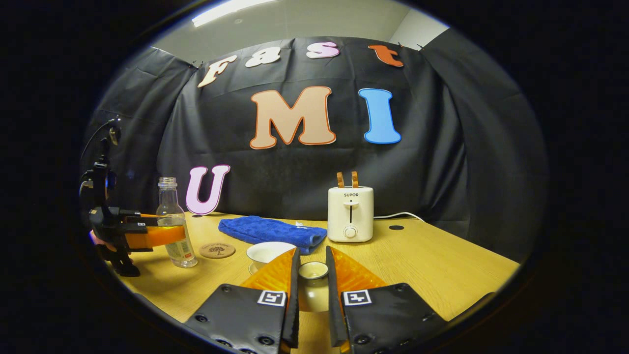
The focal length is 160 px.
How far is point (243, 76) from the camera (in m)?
0.665
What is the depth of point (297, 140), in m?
0.658
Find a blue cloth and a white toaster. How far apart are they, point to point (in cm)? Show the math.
Blue cloth: at (254, 230), depth ≈ 41.4 cm
White toaster: at (350, 200), depth ≈ 39.6 cm
Difference in the image plane ≈ 28.8 cm
Depth difference = 41.4 − 39.6 = 1.8 cm
Total distance = √(difference in the image plane² + depth difference²) = √(28.8² + 1.8²) = 28.9 cm
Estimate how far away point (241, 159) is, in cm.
69.8
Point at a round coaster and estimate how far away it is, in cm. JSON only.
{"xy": [217, 250], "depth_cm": 30.6}
